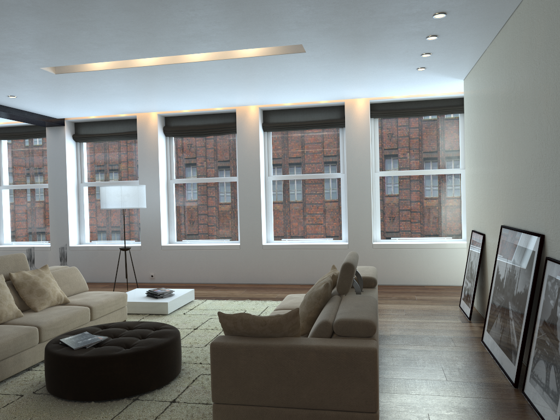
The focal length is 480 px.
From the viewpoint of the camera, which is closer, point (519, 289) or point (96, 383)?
point (96, 383)

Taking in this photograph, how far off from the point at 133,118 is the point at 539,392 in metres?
7.81

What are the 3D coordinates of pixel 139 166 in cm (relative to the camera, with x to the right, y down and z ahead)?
(-250, -78, 865)

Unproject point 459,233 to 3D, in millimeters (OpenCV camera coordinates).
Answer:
(2928, 389, 7929)

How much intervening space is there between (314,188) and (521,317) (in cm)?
499

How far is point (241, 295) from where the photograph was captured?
7.38 m

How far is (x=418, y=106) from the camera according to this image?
26.1 feet

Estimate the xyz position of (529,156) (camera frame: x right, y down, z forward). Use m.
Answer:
(1.97, -0.42, 3.83)

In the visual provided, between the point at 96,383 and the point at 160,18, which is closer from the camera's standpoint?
the point at 96,383

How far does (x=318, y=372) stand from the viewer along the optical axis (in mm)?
2812

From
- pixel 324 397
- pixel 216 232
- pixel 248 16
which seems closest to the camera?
pixel 324 397

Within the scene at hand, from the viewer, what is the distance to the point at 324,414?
281 centimetres

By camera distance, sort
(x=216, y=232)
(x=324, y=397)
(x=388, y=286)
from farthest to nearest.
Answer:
(x=216, y=232) → (x=388, y=286) → (x=324, y=397)

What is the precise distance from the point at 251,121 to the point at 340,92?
173 centimetres

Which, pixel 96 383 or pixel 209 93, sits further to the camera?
pixel 209 93

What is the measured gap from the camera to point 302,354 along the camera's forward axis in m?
2.83

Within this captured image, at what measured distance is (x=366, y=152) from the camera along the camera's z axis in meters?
7.85

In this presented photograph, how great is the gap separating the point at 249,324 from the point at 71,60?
382 cm

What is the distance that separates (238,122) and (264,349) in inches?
232

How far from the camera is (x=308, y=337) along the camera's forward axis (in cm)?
299

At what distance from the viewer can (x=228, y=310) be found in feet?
20.6

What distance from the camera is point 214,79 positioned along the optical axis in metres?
6.21

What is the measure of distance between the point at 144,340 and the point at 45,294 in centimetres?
173
